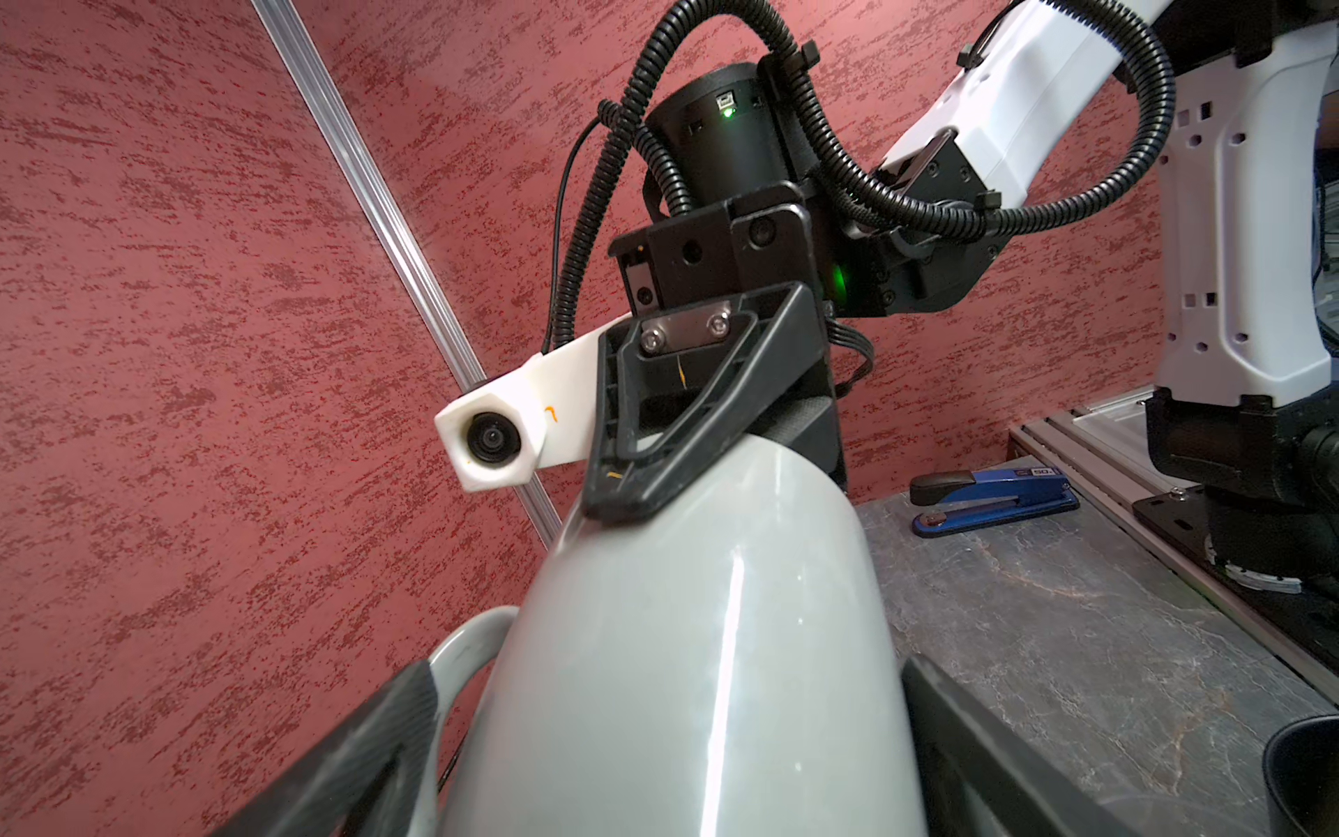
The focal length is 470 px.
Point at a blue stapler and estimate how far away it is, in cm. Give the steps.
Position in the image: (1039, 492)
Opposite edges: (989, 470), (996, 523)
Size in pixels = √((996 − 989)² + (523 − 470)²) = 53 px
Real size ≈ 5.6 cm
Distance from the camera = focal length × real size / size in pixels = 470 × 5.6 / 53 = 49.7 cm
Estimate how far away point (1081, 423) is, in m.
0.595
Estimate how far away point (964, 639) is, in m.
0.417
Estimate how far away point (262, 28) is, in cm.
64.3
